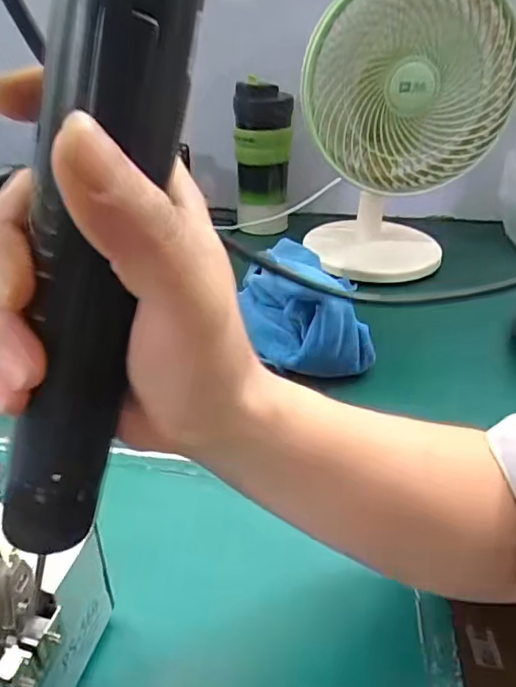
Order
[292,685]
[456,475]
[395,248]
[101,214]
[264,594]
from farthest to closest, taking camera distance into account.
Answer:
[395,248] > [264,594] > [292,685] > [456,475] > [101,214]

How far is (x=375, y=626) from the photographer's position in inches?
12.24

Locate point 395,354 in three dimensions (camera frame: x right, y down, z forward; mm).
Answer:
(170, 14, 669)

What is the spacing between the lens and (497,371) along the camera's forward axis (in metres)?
0.67

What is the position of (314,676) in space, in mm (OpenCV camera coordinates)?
(31, 179, 292)

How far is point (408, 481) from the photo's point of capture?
242mm

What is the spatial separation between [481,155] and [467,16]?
0.473 ft

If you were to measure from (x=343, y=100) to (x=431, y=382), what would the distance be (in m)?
0.35

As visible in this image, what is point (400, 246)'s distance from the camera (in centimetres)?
75.3

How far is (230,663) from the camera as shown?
296mm

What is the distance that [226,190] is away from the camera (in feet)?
3.08

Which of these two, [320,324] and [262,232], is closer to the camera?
[320,324]

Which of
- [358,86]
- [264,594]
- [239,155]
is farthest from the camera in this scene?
[239,155]

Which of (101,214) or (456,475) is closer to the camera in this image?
(101,214)

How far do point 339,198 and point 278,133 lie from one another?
179 millimetres

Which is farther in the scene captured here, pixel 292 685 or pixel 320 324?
pixel 320 324

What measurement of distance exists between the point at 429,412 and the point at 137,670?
50.6 cm

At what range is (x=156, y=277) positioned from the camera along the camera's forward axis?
13.6 centimetres

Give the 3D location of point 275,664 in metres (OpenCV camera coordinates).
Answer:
(0.009, 0.175, 0.296)

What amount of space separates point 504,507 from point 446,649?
100mm

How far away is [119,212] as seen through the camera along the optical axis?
12.5cm

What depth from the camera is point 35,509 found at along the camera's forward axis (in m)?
0.18

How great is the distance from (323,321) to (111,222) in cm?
38.4
